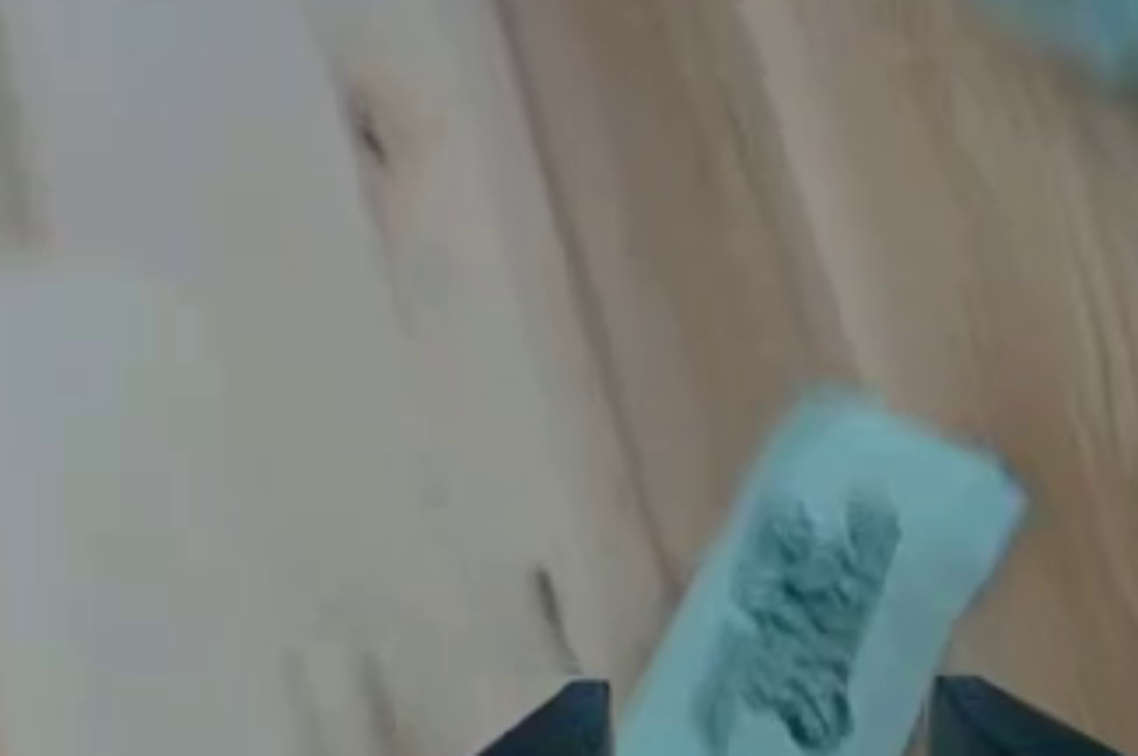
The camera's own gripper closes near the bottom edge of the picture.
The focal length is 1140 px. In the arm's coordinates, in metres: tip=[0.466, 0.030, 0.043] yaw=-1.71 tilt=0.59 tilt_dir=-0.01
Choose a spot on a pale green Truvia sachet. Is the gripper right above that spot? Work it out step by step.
Pale green Truvia sachet: pixel (768, 715)
Spot straight below the gripper: (786, 752)
Gap right in the picture ~ -0.002 m
Gap up in the picture ~ 0.005 m
Picture right, in the arm's axes = (cos(yaw), sin(yaw)) = (cos(-1.71), sin(-1.71)) = (-0.139, -0.990)
Picture up, in the arm's axes = (-sin(yaw), cos(yaw)) = (0.990, -0.139)
Move = gap right * picture right + gap up * picture up = -0.002 * (-0.139, -0.990) + 0.005 * (0.990, -0.139) = (0.005, 0.001) m
Goal = tip + move = (0.466, 0.030) + (0.005, 0.001) = (0.471, 0.031) m
Length of the move = sqrt(0.005**2 + 0.001**2) = 0.005 m
Lined up (within 0.02 m)? 0.005 < 0.02, so yes
